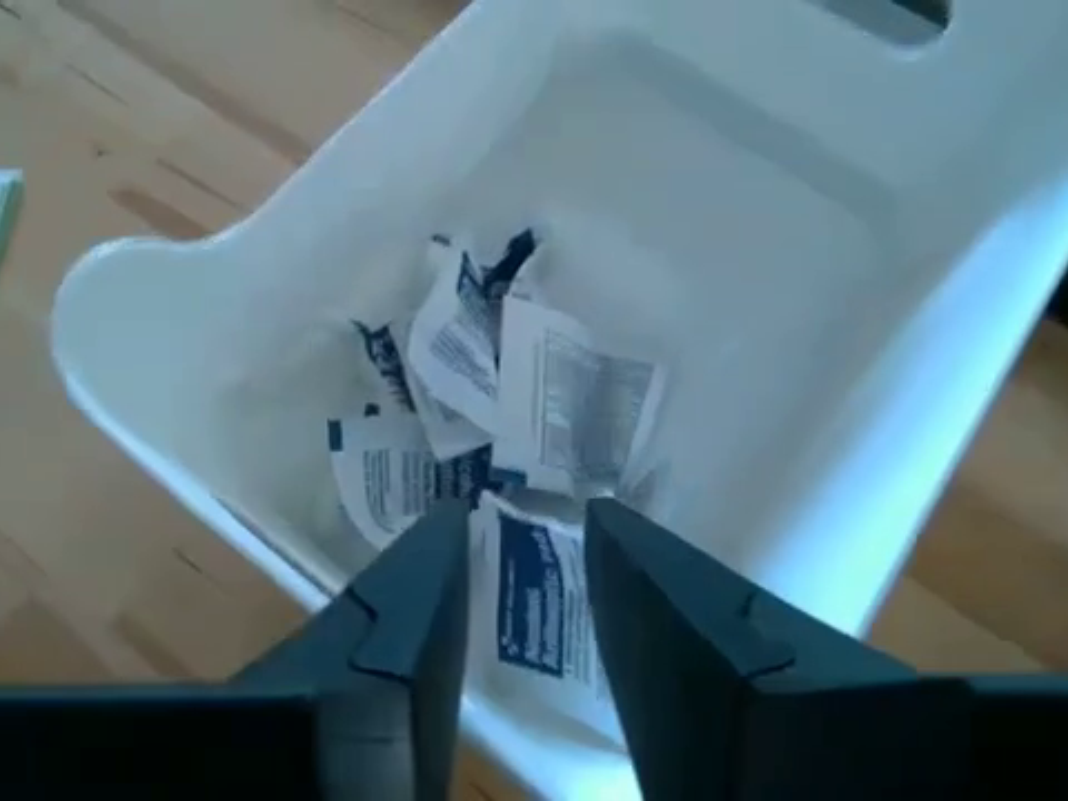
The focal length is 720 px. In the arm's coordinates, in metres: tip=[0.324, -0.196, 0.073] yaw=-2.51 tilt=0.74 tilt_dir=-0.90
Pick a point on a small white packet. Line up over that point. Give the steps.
Small white packet: at (392, 477)
Where the gripper would land: (523, 575)
Error right in the image: about -0.032 m
Error up in the image: about 0.026 m
Image right, in the arm's axes = (cos(yaw), sin(yaw)) = (cos(-2.51), sin(-2.51)) = (-0.807, -0.590)
Image up, in the arm's axes = (-sin(yaw), cos(yaw)) = (0.590, -0.807)
Move = error right * image right + error up * image up = -0.032 * (-0.807, -0.590) + 0.026 * (0.590, -0.807) = (0.041, -0.002) m
New position = tip + move = (0.324, -0.196) + (0.041, -0.002) = (0.365, -0.198) m
Distance to move = sqrt(0.041^2 + (-0.002)^2) = 0.041 m
Already lined up (within 0.02 m)? 0.041 >= 0.02, so no
